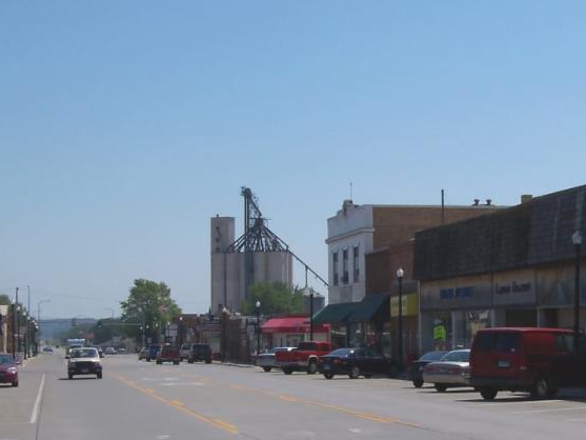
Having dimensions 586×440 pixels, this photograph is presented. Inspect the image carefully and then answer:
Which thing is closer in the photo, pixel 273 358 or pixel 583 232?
pixel 583 232

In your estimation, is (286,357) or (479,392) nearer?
(479,392)

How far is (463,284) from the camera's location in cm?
5998

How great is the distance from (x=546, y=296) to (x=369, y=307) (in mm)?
24596

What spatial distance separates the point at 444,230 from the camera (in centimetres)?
6251

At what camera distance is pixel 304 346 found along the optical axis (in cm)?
7000

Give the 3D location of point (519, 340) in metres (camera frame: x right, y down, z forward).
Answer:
(6.17, 3.29, 34.76)

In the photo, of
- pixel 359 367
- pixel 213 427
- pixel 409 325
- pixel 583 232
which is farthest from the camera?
pixel 409 325

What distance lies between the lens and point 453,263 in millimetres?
60403

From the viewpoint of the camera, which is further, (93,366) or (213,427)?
(93,366)

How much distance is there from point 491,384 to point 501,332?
1467 mm

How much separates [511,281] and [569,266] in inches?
249

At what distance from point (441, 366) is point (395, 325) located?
28.8 meters

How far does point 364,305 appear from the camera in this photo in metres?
74.7

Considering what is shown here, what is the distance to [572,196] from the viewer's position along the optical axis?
4757cm

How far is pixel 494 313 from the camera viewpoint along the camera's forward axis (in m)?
55.4

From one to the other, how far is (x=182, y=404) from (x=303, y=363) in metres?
33.7

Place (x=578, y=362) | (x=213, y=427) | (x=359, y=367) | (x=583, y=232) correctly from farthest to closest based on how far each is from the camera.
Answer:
1. (x=359, y=367)
2. (x=583, y=232)
3. (x=578, y=362)
4. (x=213, y=427)

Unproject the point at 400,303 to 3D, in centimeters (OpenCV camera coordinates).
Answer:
(480, 374, 5726)

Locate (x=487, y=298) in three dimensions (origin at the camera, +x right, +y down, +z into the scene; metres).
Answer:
(8.60, 3.47, 56.40)

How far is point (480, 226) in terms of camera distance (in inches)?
2259

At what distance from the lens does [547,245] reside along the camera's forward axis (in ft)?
160

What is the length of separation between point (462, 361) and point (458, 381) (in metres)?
0.90
